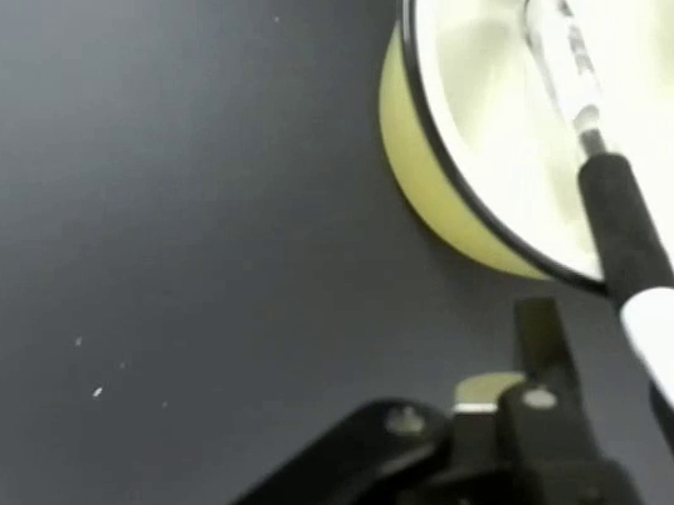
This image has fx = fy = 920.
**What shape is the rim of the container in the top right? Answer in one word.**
Round

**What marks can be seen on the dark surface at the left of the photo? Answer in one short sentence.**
There are a few small pale specks on it.

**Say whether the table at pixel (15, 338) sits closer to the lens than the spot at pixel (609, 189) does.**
no

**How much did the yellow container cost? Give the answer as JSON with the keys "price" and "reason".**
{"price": null, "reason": "The photo doesn't show what the container cost."}

